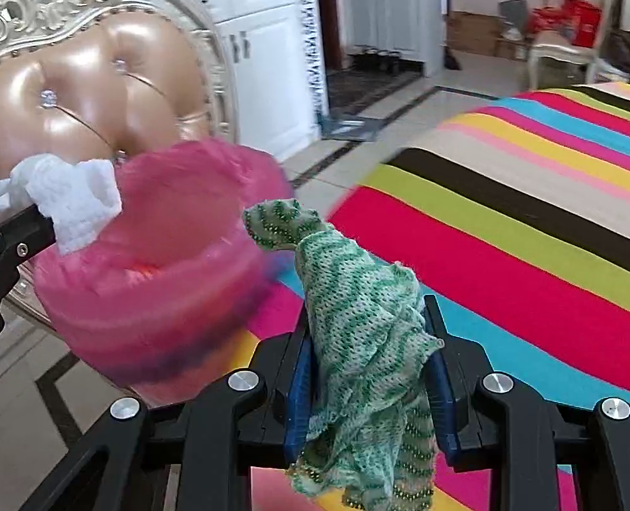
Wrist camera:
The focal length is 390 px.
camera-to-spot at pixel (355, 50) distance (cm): 310
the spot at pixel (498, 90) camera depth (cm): 252
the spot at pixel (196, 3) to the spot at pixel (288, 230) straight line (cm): 63
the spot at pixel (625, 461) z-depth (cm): 5
